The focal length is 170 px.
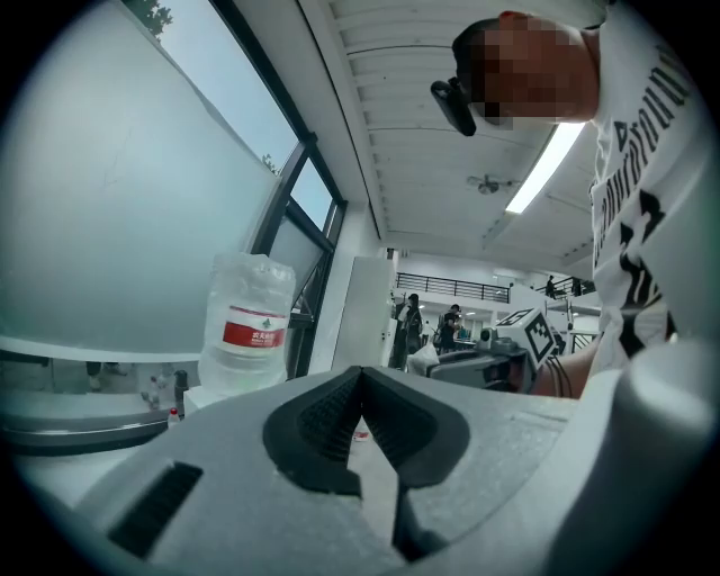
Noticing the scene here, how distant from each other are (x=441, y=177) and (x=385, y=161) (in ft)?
2.232

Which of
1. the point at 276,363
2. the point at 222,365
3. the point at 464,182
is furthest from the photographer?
the point at 464,182

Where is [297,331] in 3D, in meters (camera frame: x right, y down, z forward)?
(-0.671, 0.503, 1.746)

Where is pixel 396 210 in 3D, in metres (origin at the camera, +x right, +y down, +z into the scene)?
(0.585, -1.175, 2.534)

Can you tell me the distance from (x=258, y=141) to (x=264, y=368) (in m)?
1.278

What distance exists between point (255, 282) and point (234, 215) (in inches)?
27.40

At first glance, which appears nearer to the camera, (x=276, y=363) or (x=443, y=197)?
(x=276, y=363)

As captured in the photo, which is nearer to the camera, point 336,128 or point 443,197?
point 336,128

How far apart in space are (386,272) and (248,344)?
4.909 feet

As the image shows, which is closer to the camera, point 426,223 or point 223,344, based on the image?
point 223,344

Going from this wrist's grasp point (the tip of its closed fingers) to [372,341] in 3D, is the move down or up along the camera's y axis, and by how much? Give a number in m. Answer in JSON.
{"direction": "down", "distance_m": 0.500}

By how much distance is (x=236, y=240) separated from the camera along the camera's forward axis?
861 millimetres

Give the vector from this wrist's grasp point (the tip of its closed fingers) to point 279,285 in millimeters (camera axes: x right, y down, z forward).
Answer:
(-250, -53, 376)

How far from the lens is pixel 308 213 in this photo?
5.211ft

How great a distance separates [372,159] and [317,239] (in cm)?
111.9

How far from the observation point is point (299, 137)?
3.686ft

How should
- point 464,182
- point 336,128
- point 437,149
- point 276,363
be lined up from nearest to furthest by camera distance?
point 276,363
point 336,128
point 437,149
point 464,182

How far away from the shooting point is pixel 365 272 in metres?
1.800

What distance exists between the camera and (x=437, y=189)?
1.888 metres

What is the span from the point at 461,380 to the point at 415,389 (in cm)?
15.4

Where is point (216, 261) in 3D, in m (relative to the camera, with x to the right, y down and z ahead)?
(-0.411, -0.067, 0.403)

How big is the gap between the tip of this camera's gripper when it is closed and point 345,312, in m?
1.654

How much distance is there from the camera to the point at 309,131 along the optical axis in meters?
1.146

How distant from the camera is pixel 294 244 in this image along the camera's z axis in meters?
1.395

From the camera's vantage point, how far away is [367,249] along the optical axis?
91.92 inches

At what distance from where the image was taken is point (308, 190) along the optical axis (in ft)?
4.951

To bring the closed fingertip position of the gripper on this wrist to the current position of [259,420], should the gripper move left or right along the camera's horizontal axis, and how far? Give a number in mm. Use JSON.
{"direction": "left", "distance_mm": 43}
